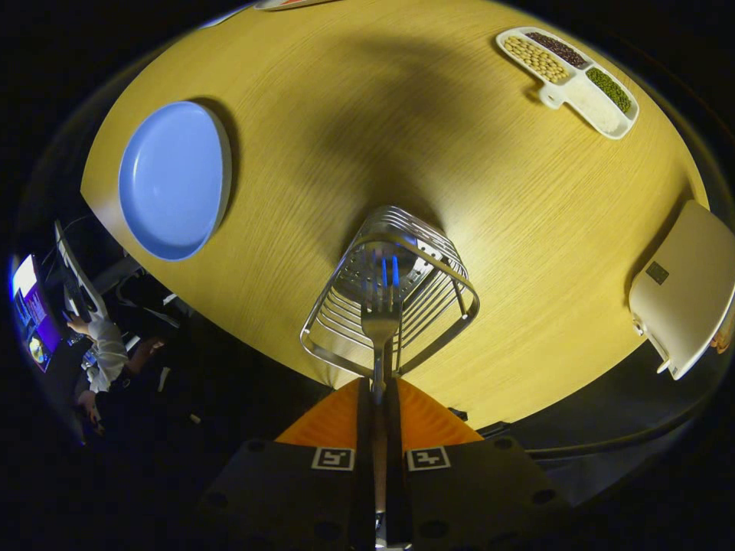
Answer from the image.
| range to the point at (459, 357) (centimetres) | 28.3 |
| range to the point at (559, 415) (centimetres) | 33.7 |
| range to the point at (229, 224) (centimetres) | 23.8 |
